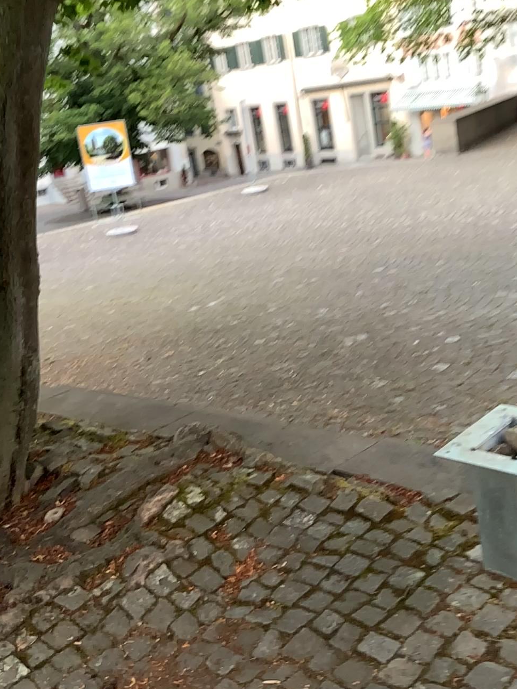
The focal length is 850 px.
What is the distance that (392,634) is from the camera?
2333 mm

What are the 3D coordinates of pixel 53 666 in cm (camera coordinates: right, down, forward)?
(-58, 91, 249)

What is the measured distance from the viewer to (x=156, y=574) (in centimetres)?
279

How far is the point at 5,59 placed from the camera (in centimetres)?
315

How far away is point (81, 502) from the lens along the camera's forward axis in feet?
10.8

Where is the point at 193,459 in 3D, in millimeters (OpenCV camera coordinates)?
(-262, 457, 3465)

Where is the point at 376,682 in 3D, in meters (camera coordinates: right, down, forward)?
(0.30, 0.85, 2.19)

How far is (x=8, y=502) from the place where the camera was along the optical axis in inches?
133

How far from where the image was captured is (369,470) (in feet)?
10.9

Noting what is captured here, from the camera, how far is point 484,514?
8.17ft

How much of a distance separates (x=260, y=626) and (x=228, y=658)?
14 cm

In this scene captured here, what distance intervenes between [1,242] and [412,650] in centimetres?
207

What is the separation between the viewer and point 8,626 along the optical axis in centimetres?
265

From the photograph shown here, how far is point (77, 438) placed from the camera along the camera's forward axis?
391 cm
